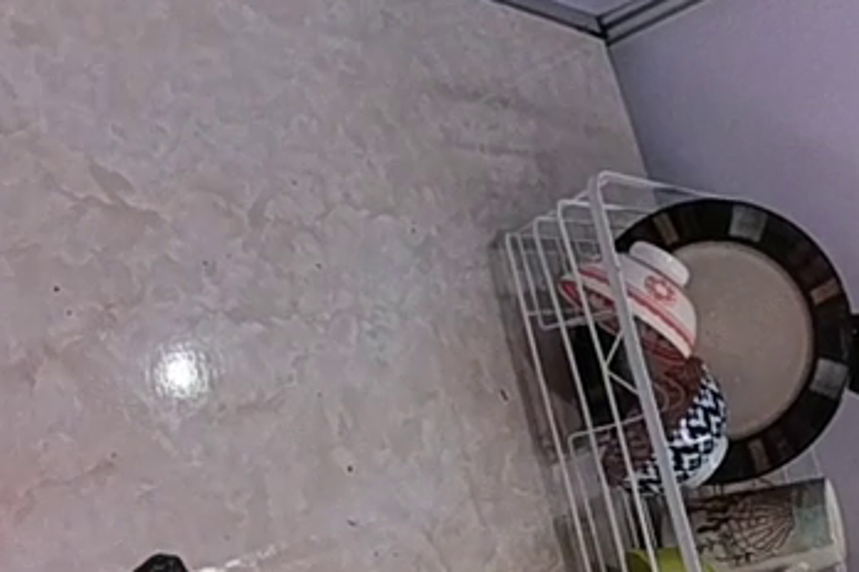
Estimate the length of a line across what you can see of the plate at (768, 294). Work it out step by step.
Real size ≈ 21.0 cm
Edges: (704, 200), (804, 450)
Size in pixels = √((804 - 704)² + (450 - 200)²) = 269 px
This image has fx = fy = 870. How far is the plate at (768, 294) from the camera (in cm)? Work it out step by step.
Distance = focal length · real size / size in pixels = 870 · 21.0 / 269 = 67.9 cm
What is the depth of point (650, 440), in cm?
57.5
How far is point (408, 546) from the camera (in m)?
0.488
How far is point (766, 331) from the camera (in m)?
0.651
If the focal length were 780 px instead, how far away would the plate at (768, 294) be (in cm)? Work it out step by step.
Distance = focal length · real size / size in pixels = 780 · 21.0 / 269 = 60.9 cm
